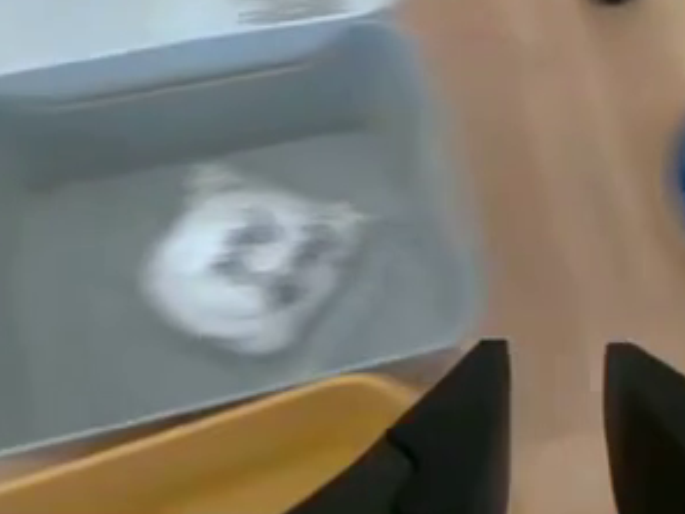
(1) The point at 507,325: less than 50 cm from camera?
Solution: yes
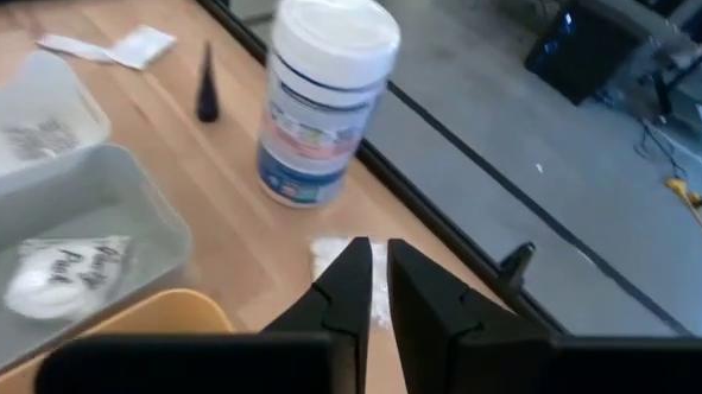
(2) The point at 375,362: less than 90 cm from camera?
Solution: yes
